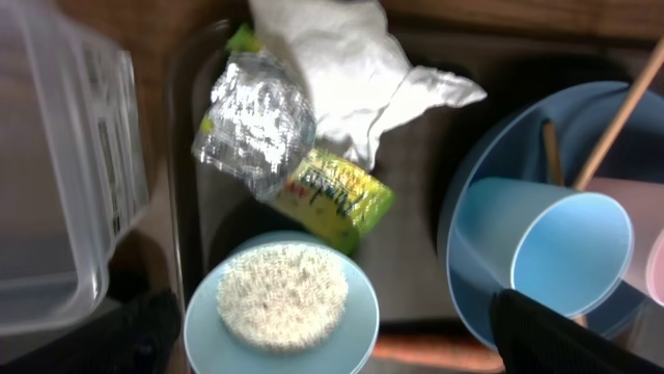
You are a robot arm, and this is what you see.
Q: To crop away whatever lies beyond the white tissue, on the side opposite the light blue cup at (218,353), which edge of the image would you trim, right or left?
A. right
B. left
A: A
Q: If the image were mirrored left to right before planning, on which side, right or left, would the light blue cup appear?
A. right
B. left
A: A
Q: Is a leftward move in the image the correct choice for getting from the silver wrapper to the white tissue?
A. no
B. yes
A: A
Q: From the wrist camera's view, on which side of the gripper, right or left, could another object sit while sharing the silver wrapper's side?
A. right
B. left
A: B
